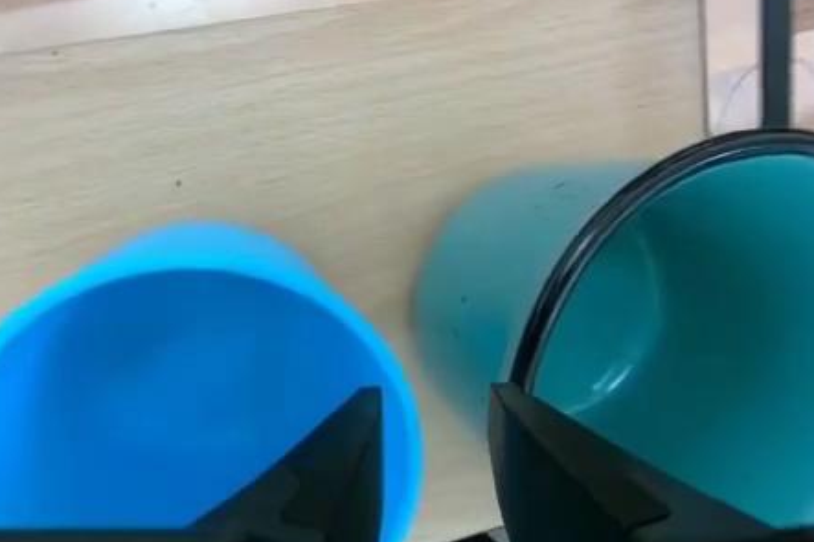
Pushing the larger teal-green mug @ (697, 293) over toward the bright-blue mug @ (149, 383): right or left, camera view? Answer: left
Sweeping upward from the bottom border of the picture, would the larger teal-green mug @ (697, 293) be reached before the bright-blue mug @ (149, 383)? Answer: no
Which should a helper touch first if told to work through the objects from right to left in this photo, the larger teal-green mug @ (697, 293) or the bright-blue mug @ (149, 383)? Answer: the larger teal-green mug
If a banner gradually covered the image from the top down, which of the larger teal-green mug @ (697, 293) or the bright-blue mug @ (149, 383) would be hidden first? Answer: the larger teal-green mug
